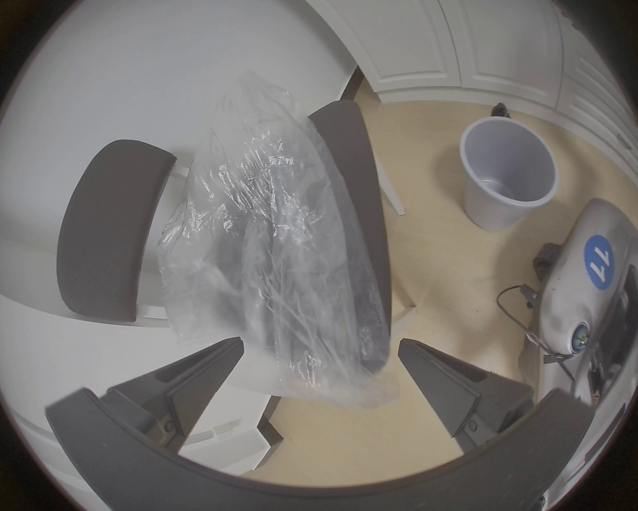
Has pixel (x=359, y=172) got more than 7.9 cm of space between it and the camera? yes
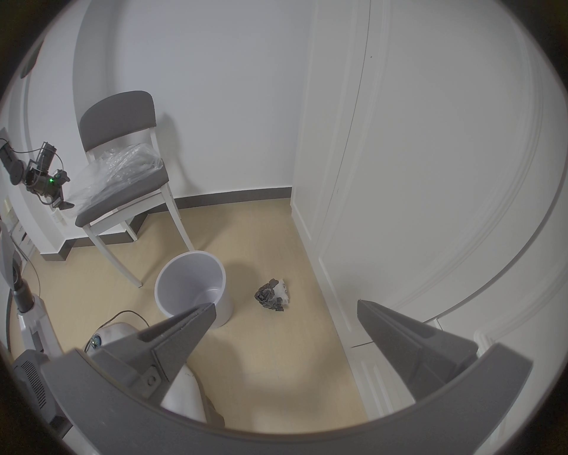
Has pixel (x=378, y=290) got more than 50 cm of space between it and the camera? no
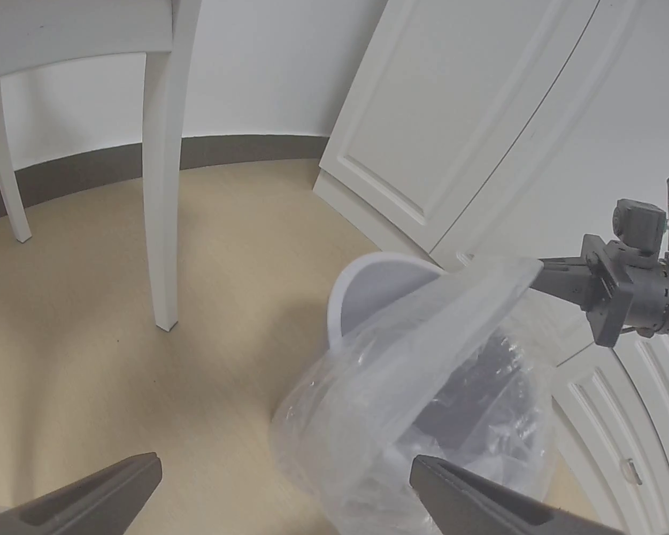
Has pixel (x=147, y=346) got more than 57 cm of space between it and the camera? no
